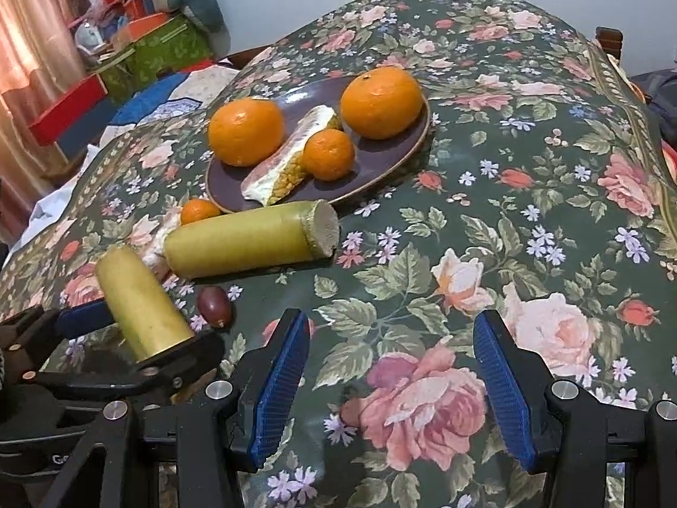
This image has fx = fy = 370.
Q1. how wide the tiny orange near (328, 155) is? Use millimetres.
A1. About 36 millimetres, judging by the image.

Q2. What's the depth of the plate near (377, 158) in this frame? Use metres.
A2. Maybe 0.271 metres.

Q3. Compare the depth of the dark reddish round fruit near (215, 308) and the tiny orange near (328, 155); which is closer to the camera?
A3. It looks like the dark reddish round fruit is nearer.

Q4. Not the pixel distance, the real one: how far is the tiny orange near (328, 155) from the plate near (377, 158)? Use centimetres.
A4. Best guess: 4.5 centimetres.

